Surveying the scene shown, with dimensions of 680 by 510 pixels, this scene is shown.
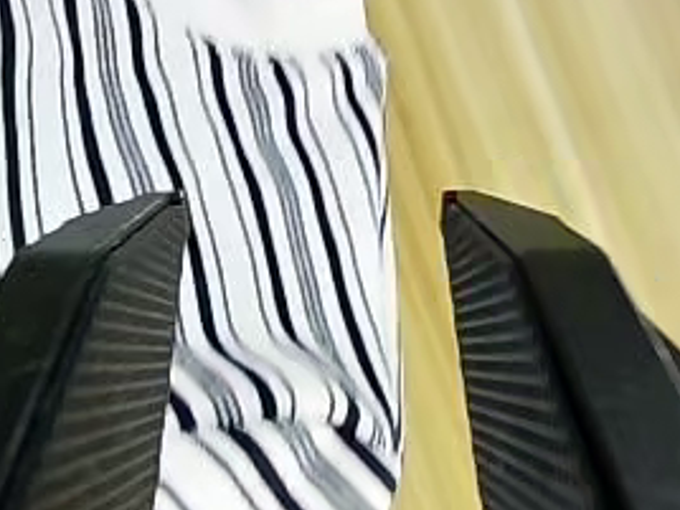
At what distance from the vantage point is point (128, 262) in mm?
78

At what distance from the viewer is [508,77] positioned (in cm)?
27.0

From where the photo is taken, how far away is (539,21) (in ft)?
0.976

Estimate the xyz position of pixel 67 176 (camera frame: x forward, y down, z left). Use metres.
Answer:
(0.137, -0.014, 0.049)

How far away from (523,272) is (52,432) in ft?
0.138

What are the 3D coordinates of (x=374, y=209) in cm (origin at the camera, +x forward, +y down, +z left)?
(19.6, -1.2, -0.9)

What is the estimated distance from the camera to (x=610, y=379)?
0.062m

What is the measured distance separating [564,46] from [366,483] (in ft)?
0.692

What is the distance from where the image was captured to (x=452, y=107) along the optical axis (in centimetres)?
24.0

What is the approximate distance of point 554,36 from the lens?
0.303 metres

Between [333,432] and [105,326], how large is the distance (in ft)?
0.332

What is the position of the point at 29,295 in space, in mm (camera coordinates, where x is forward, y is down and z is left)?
(72, 4, 29)

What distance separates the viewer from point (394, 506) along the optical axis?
175 mm

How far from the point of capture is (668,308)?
1.012 feet

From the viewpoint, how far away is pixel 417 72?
9.11 inches
